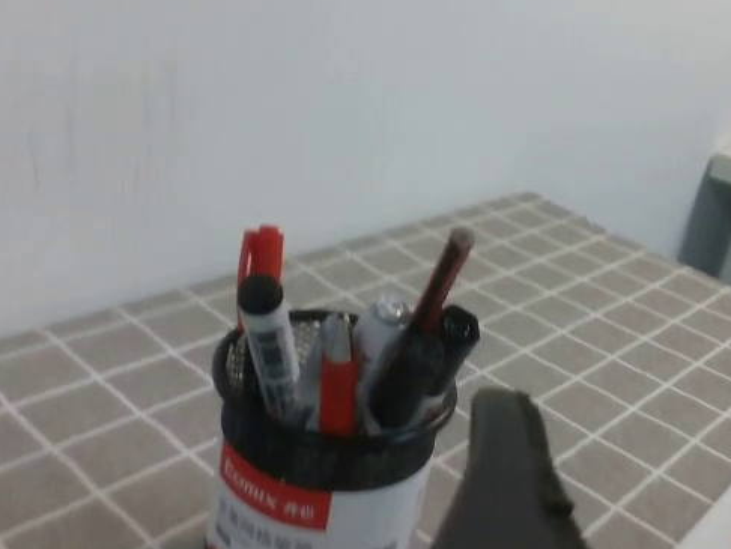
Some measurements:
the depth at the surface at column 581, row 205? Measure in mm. 972 millimeters
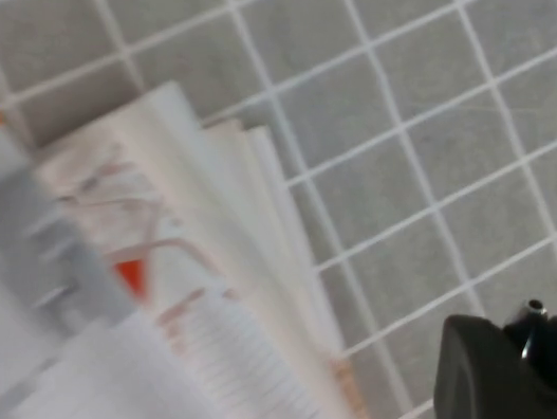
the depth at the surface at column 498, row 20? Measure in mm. 294 millimeters
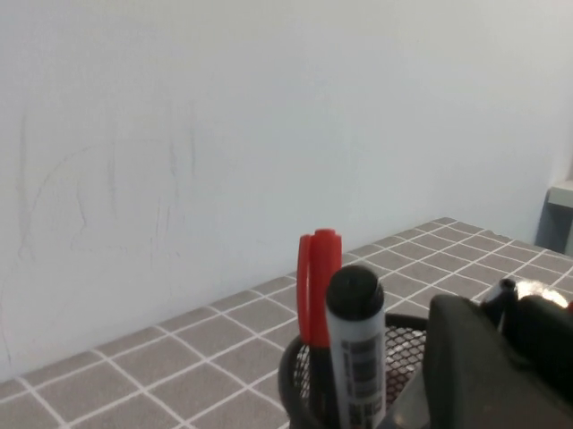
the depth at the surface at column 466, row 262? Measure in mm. 567 millimeters
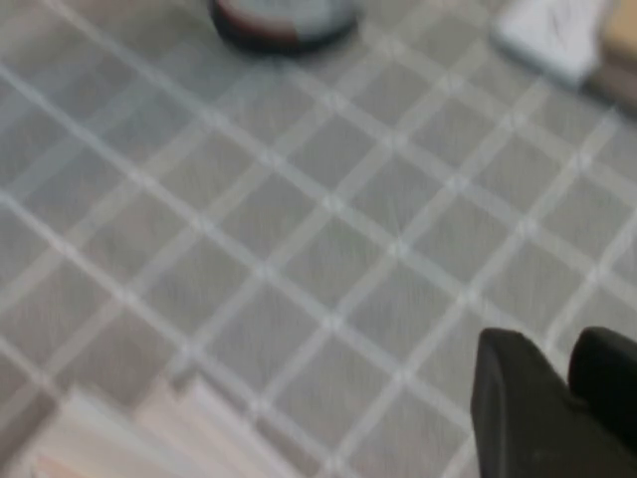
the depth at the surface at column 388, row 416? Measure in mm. 246 millimeters
